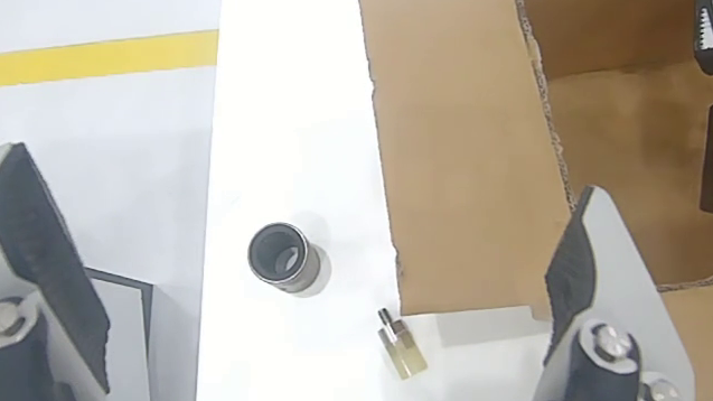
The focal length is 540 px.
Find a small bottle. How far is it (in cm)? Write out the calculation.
Position in the image: (396, 338)
Opposite edges: (381, 309), (415, 374)
Size in the image = √((415 − 381)² + (374 − 309)²) = 73 px
Physical size ≈ 6.3 cm
Depth = focal length × physical size ÷ size in the image = 540 × 6.3 ÷ 73 = 46.6 cm
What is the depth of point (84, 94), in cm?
131.2
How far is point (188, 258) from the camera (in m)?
1.155
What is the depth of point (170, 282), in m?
1.143
